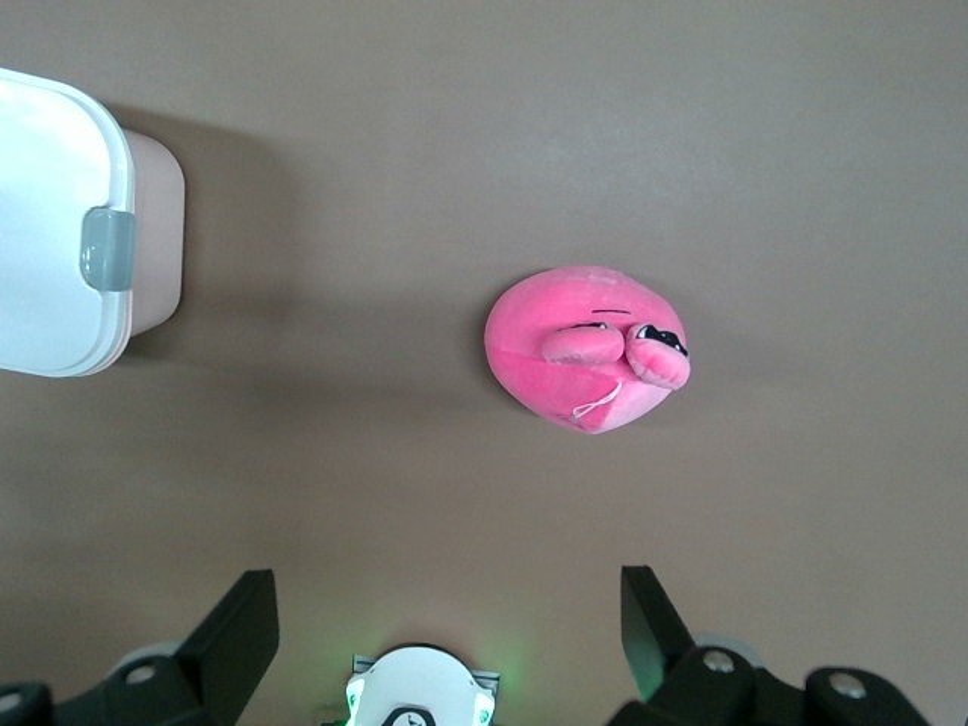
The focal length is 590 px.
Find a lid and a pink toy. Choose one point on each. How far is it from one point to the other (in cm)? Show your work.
Lid: at (65, 158), depth: about 45.0 cm
Pink toy: at (583, 344), depth: about 43.4 cm
Difference in the image plane: about 42.4 cm
Depth difference = 45.0 - 43.4 = 1.6 cm
Straight-line distance = sqrt(difference in the image plane^2 + depth difference^2) = sqrt(42.4^2 + 1.6^2) = 42.4 cm
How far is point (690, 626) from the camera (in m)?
0.703
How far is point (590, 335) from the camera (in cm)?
43.7
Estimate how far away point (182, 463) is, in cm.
68.1
